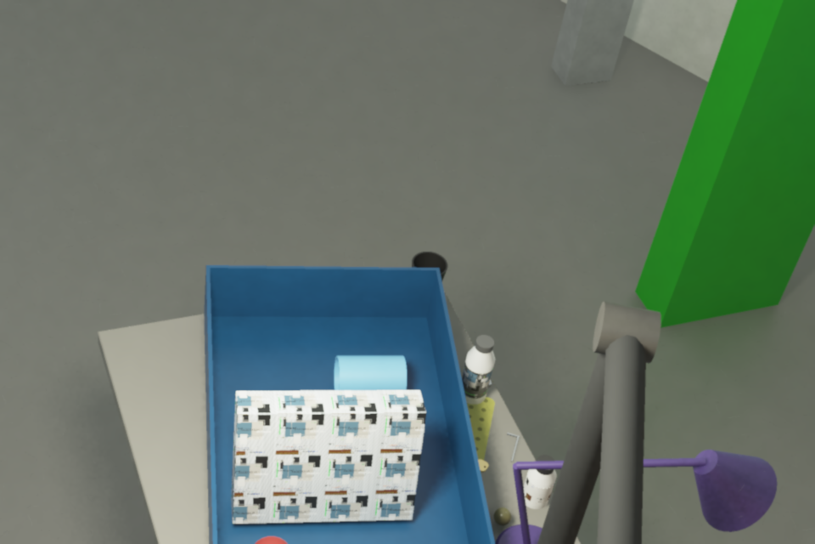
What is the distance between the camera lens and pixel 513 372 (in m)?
3.38

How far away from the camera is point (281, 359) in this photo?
2.28m

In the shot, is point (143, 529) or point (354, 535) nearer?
point (354, 535)

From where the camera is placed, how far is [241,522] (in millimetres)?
2013

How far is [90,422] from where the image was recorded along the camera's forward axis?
3090 mm

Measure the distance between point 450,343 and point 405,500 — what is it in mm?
290

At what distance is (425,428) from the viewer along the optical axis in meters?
2.21

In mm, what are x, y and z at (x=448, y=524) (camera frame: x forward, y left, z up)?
(2080, -64, -391)

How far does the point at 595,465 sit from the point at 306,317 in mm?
803

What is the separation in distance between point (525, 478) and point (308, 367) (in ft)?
1.35

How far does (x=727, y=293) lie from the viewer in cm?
357.0

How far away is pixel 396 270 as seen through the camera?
2311mm

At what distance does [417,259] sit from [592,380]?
0.83 metres

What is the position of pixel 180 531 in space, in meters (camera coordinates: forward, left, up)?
(2.008, 0.340, -0.388)

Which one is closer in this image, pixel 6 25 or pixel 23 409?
pixel 23 409

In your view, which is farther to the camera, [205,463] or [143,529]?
[143,529]

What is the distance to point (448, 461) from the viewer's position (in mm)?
2170
